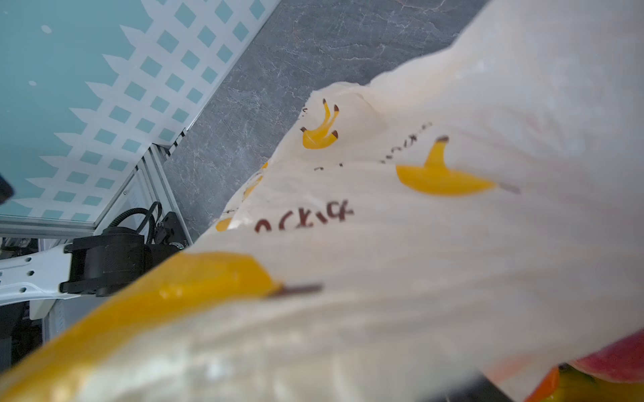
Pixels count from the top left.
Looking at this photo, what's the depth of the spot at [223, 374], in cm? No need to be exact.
9 centimeters
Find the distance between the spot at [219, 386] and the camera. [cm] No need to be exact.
8 centimeters
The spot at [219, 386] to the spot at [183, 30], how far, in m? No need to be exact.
0.58 meters
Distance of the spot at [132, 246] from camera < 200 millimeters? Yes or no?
No
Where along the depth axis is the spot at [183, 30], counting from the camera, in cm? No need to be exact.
46 centimeters
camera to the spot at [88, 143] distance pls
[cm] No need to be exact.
49 centimeters
